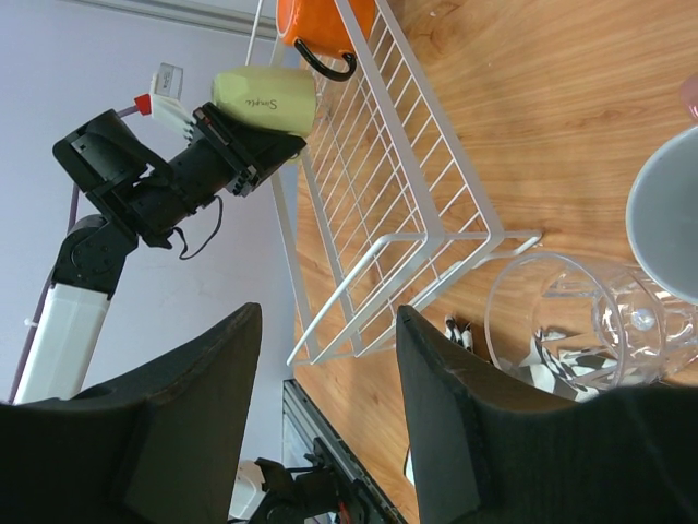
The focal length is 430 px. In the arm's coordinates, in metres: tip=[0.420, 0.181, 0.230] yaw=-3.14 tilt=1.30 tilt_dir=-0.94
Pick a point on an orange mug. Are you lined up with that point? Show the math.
Orange mug: pixel (309, 24)
Spot straight below the gripper: (666, 299)
Error right in the picture ≈ -0.265 m
Error up in the picture ≈ 0.268 m
Picture right, in the arm's axes = (cos(yaw), sin(yaw)) = (cos(-3.14), sin(-3.14)) = (-1.000, -0.002)
Picture up, in the arm's axes = (-sin(yaw), cos(yaw)) = (0.002, -1.000)
Move = error right · picture right + error up · picture up = -0.265 · (-1.000, -0.002) + 0.268 · (0.002, -1.000) = (0.266, -0.267) m
Target = tip + move = (0.420, 0.181) + (0.266, -0.267) = (0.686, -0.086) m
Length of the move = √(0.266² + (-0.267)²) = 0.377 m
Lined up (within 0.02 m)? 0.377 ≥ 0.02, so no
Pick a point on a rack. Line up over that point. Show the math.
Rack: pixel (384, 155)
Spot straight below the gripper: (666, 299)
Error right in the picture ≈ -0.304 m
Error up in the picture ≈ 0.154 m
Picture right, in the arm's axes = (cos(yaw), sin(yaw)) = (cos(-3.14), sin(-3.14)) = (-1.000, -0.002)
Picture up, in the arm's axes = (-sin(yaw), cos(yaw)) = (0.002, -1.000)
Move = error right · picture right + error up · picture up = -0.304 · (-1.000, -0.002) + 0.154 · (0.002, -1.000) = (0.304, -0.153) m
Target = tip + move = (0.420, 0.181) + (0.304, -0.153) = (0.724, 0.028) m
Length of the move = √(0.304² + (-0.153)²) = 0.340 m
Lined up to begin with (within 0.02 m)? 0.340 ≥ 0.02, so no
